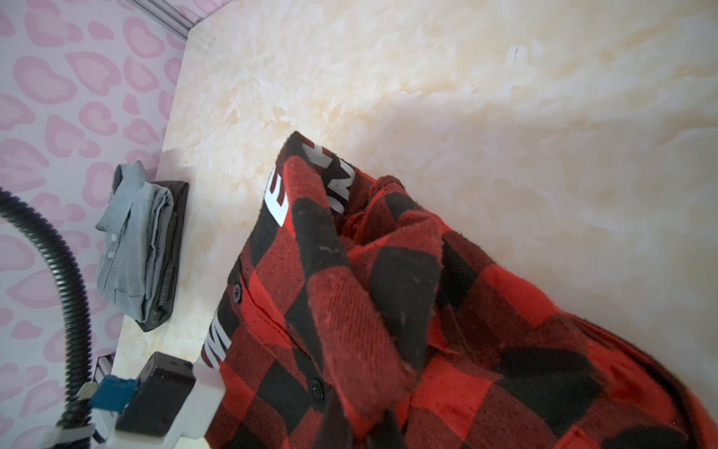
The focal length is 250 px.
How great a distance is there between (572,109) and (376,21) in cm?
20.0

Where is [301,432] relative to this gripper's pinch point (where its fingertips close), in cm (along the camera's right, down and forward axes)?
(-3.8, 8.9, 8.5)

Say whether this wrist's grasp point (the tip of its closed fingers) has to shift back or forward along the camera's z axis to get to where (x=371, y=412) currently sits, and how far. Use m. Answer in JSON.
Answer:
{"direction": "back", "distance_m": 0.035}

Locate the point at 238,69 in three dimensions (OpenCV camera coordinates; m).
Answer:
(-0.190, -0.234, 0.405)

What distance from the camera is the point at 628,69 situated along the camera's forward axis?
147 mm

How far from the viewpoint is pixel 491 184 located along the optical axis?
177 mm

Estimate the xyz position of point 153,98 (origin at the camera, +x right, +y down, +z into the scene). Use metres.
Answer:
(-0.471, -0.274, 0.583)

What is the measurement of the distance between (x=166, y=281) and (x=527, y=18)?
529 mm

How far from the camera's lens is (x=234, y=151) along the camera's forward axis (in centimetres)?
37.5

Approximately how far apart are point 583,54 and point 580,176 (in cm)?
7.5

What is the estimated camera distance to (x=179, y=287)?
15.92 inches

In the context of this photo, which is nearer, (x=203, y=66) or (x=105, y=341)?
(x=203, y=66)

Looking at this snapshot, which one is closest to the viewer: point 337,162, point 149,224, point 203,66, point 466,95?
point 337,162

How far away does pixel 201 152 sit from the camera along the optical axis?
43.5cm

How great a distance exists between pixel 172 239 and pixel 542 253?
49.6 centimetres

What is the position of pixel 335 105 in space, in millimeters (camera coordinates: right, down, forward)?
(-23, -122, 273)

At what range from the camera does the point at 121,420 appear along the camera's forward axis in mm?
130

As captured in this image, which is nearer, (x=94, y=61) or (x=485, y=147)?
(x=485, y=147)

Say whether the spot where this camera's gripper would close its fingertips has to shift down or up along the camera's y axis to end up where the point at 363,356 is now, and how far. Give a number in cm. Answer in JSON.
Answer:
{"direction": "up", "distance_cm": 2.0}

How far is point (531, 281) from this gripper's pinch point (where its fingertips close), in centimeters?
12.8

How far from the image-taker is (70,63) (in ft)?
1.56

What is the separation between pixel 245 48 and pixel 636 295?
51.7 centimetres

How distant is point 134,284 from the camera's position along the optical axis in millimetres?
394

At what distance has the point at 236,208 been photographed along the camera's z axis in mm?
349

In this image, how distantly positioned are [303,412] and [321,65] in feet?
1.06

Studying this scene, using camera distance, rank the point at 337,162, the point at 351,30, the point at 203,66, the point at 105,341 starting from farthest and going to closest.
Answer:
the point at 105,341, the point at 203,66, the point at 351,30, the point at 337,162

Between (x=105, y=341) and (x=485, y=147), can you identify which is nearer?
(x=485, y=147)
